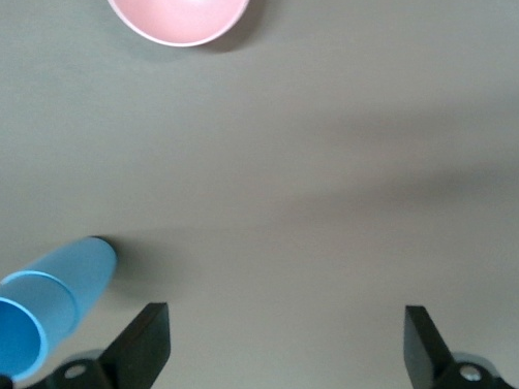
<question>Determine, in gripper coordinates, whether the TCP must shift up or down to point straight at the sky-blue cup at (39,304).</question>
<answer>Down</answer>
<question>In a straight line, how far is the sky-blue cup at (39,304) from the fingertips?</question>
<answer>Approx. 29.9 centimeters</answer>
